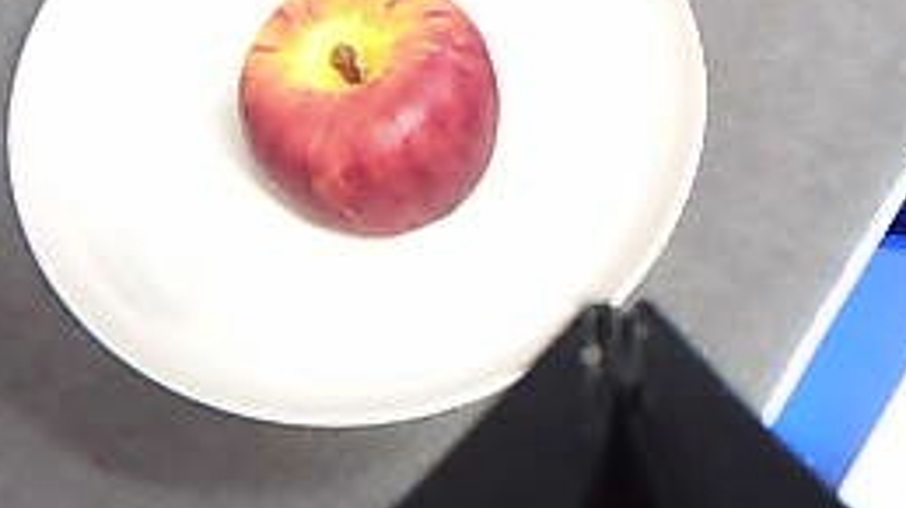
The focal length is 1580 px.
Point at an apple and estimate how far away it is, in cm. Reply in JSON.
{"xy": [369, 82], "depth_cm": 43.7}
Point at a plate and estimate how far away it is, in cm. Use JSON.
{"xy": [253, 310], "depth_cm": 44.7}
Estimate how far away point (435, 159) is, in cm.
44.0
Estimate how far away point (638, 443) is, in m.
0.11
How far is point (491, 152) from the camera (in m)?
0.47
